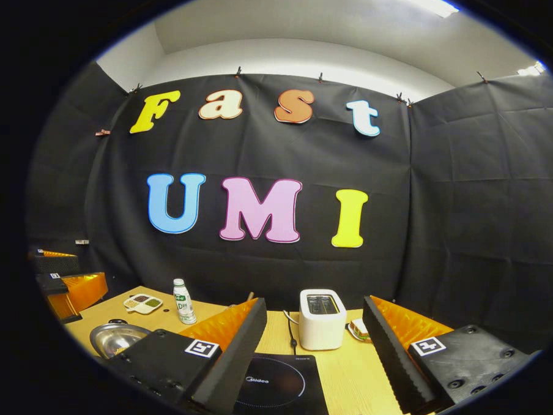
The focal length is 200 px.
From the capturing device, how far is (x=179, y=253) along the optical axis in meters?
0.886

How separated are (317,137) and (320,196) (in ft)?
1.241

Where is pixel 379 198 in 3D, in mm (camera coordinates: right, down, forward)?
(539, -61, 936)

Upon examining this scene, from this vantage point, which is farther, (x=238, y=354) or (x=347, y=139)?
(x=347, y=139)

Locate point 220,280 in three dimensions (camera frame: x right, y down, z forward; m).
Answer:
(-0.295, 0.403, 0.904)

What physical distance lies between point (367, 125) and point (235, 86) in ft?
2.837

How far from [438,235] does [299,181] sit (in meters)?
0.771

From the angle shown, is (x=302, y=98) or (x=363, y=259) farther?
(x=302, y=98)

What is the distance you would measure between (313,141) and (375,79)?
1032 millimetres

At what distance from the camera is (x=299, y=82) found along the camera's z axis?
1.061 m

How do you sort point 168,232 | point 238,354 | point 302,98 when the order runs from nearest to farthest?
point 238,354, point 168,232, point 302,98

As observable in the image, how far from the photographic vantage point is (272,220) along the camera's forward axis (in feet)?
3.063

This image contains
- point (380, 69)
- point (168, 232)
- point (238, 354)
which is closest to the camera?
point (238, 354)

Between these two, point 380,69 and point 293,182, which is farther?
point 380,69

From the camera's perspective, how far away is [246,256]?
91.7cm

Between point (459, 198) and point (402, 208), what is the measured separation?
13.65 inches

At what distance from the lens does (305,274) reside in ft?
2.945

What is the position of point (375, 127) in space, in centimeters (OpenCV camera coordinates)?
(58.7, -57.3, 101.2)

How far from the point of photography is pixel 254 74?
1.008 meters

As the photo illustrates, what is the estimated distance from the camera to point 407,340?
0.198 feet

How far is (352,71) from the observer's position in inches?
46.27

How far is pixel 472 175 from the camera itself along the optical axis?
560 millimetres

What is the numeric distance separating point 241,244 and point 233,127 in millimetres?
695
